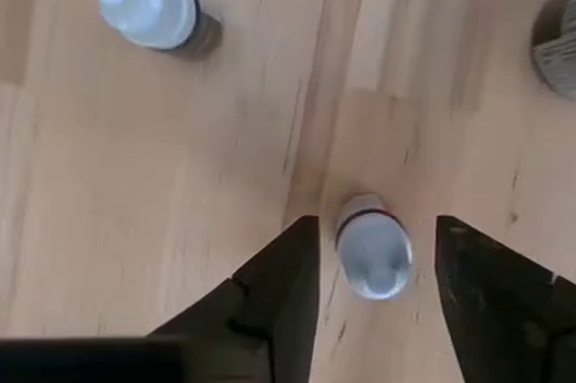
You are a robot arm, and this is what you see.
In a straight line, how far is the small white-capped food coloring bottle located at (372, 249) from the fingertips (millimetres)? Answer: 5
